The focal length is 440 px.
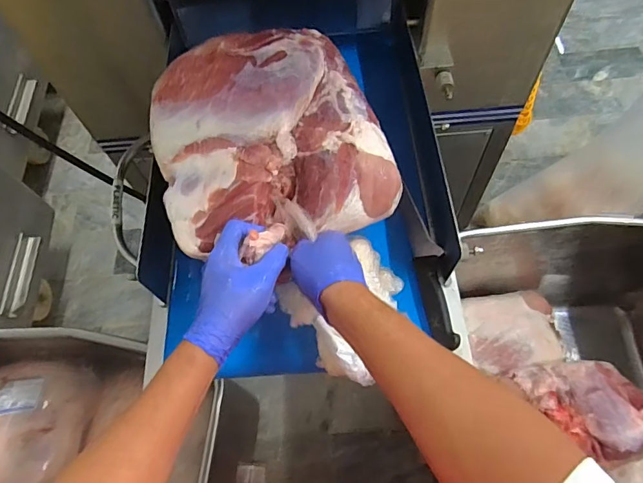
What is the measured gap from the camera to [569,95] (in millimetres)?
2063

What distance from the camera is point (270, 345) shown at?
61.8cm

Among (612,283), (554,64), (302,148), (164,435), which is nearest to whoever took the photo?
(164,435)

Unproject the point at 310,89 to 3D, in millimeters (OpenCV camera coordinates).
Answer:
(-14, -192, 556)

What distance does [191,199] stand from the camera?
54.0 cm

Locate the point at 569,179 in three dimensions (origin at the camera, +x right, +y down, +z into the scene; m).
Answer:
(0.768, -0.193, 1.362)

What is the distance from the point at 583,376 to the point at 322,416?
757mm

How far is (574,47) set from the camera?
2233 mm

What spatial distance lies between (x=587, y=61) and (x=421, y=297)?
206.9 centimetres

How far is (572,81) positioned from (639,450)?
1.75 meters

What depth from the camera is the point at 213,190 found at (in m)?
0.54

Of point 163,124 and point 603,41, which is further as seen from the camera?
point 603,41

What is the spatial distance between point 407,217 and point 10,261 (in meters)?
1.26

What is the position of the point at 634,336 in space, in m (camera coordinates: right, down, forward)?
(0.891, 0.269, 1.254)

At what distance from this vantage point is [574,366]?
1.04m

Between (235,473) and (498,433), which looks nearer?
(498,433)

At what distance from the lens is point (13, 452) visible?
90.3cm

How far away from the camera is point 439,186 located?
1.993ft

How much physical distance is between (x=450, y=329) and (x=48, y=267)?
1.66 meters

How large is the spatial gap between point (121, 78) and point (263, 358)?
73.3 centimetres

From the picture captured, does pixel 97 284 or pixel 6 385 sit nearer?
pixel 6 385

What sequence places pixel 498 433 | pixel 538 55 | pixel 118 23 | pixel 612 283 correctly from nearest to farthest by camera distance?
pixel 498 433
pixel 538 55
pixel 118 23
pixel 612 283

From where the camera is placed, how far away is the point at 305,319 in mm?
527
